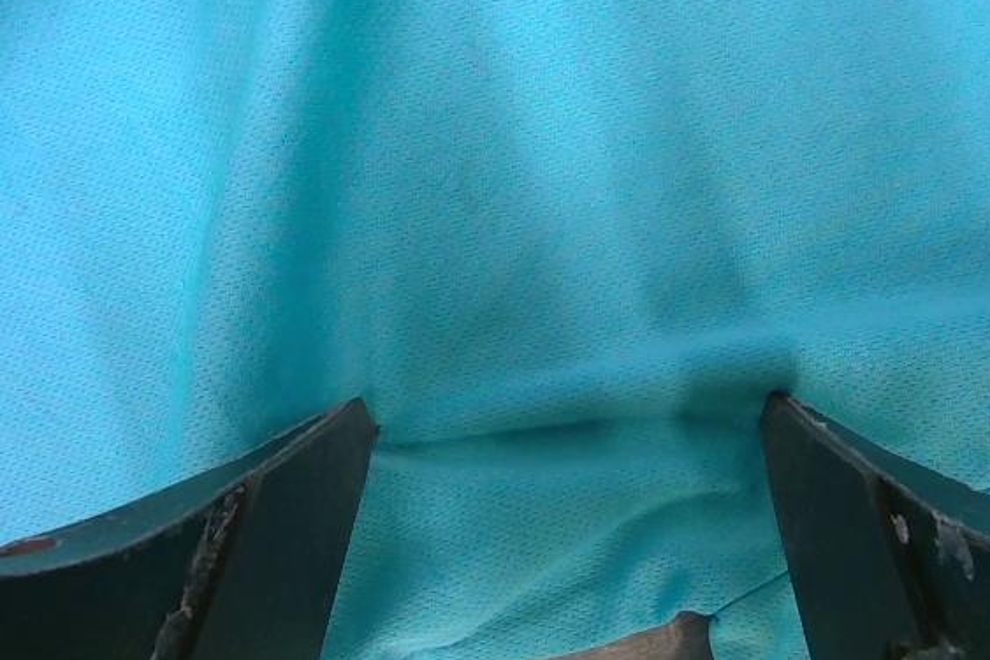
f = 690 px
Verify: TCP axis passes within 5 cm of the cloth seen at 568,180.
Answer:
Yes.
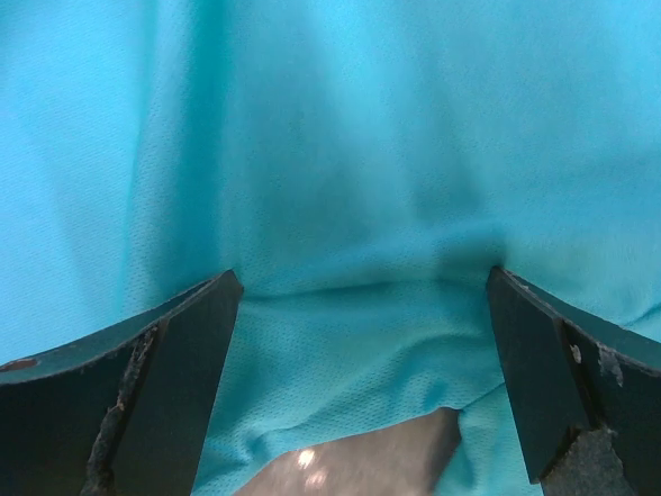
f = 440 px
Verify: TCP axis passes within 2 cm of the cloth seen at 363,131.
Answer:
No.
